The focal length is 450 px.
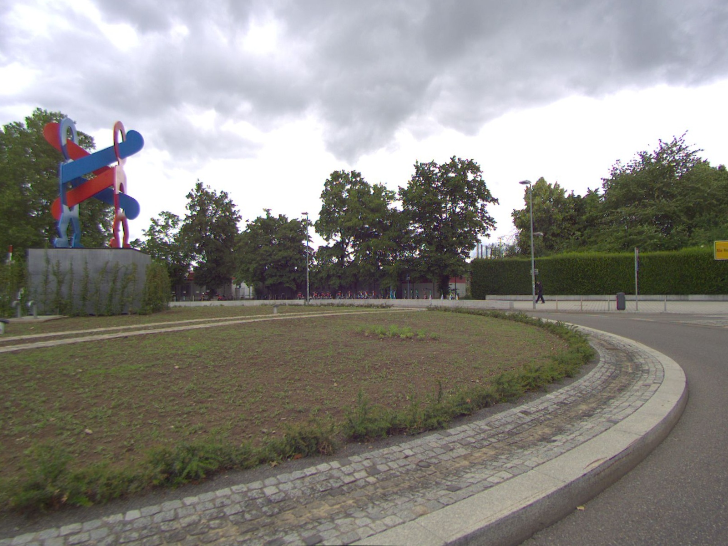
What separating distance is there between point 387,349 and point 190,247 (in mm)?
57749

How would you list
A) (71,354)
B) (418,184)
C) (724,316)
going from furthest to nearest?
(418,184) > (724,316) > (71,354)

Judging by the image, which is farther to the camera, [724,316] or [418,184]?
[418,184]

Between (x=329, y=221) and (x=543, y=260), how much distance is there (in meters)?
23.4

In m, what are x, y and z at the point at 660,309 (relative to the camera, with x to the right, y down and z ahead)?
(17.33, 2.04, 26.66)

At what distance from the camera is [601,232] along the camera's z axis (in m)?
46.2

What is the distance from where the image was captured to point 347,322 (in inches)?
509

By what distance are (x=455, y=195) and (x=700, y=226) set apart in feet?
69.8

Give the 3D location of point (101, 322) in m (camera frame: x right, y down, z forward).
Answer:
(-7.14, 1.29, 11.96)

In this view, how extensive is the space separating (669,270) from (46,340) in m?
42.5

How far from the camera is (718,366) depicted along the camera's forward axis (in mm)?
8576

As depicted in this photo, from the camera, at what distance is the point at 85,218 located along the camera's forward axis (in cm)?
5436

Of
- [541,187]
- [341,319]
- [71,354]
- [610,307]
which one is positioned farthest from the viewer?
[541,187]

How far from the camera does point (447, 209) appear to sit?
47593 millimetres

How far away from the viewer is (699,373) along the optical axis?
806 cm

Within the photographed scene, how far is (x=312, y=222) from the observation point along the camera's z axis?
56.3 m

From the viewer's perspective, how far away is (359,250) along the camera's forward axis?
161ft

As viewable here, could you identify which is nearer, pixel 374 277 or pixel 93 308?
pixel 93 308

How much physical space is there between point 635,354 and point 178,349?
8.72m

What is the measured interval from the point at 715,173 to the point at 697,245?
28.0 ft

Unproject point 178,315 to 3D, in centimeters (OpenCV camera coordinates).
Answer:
(-601, 131, 1428)

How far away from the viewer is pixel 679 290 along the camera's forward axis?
36746 mm

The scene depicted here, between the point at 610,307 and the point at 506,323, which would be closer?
the point at 506,323
